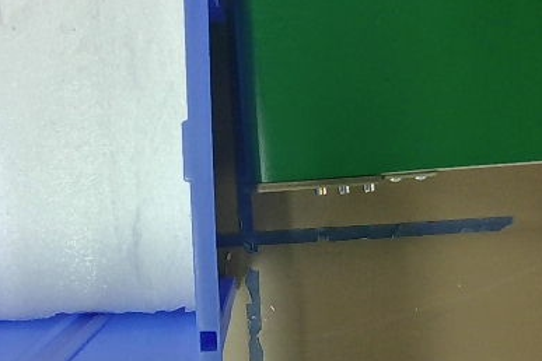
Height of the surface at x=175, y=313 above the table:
1.8 cm
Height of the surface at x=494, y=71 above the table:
4.9 cm
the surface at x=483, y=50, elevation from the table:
4.8 cm
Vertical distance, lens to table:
45.4 cm
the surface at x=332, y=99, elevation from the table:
4.8 cm
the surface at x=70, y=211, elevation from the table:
1.7 cm
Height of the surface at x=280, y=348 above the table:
0.0 cm
